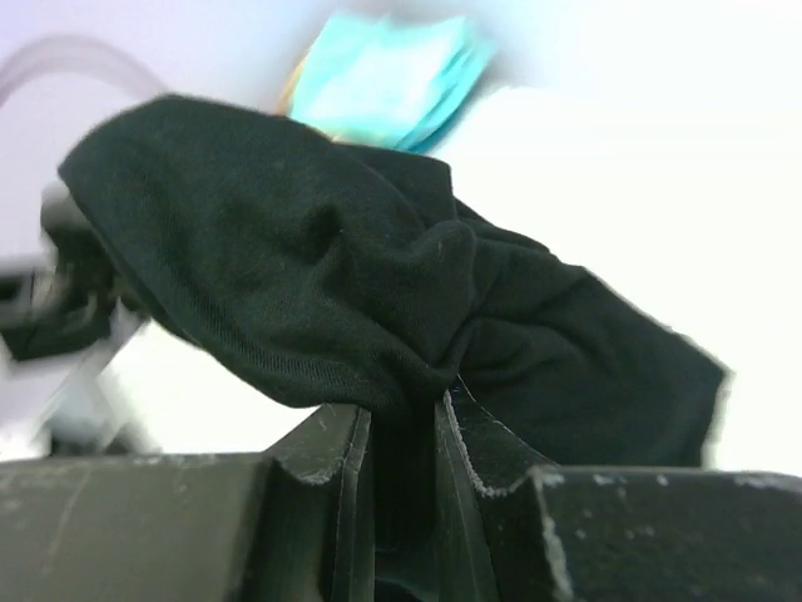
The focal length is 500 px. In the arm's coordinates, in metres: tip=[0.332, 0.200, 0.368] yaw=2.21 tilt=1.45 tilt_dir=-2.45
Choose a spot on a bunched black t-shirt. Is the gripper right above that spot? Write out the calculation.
Bunched black t-shirt: pixel (315, 264)
Spot straight below the gripper: (406, 368)
Offset right in the picture ≈ -0.006 m
Offset up in the picture ≈ 0.009 m
Picture right, in the arm's axes = (cos(yaw), sin(yaw)) = (cos(2.21), sin(2.21)) = (-0.597, 0.803)
Picture up, in the arm's axes = (-sin(yaw), cos(yaw)) = (-0.803, -0.597)
Move = offset right × picture right + offset up × picture up = -0.006 × (-0.597, 0.803) + 0.009 × (-0.803, -0.597) = (-0.004, -0.010) m
Target = tip + move = (0.332, 0.200) + (-0.004, -0.010) = (0.328, 0.190) m
Length of the move = √((-0.004)² + (-0.010)²) = 0.011 m
Lined up (within 0.02 m)? 0.011 < 0.02, so yes
